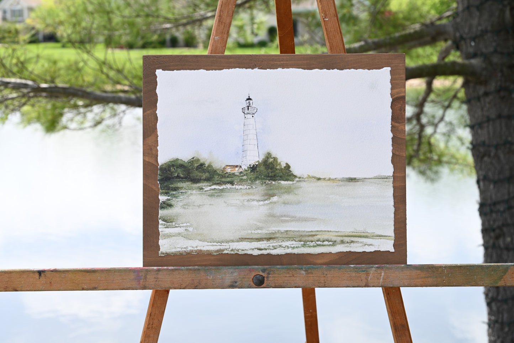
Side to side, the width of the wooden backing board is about 15.8 inches.
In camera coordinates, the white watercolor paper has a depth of 43.5 inches.
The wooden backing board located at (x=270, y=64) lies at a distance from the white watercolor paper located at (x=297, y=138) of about 4.8 inches.
